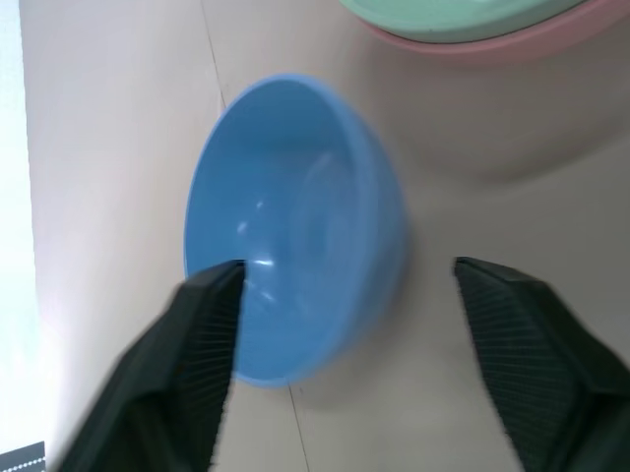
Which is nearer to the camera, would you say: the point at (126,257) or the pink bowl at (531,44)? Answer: I'd say the pink bowl at (531,44).
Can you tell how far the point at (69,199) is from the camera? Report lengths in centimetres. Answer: That's 45.9cm.
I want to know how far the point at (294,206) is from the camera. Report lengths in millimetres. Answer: Maybe 214mm.
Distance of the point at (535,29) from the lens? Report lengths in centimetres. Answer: Estimated at 10.7cm.
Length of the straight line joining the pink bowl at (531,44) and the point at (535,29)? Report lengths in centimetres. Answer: Just about 1.2cm.
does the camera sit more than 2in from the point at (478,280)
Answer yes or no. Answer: yes
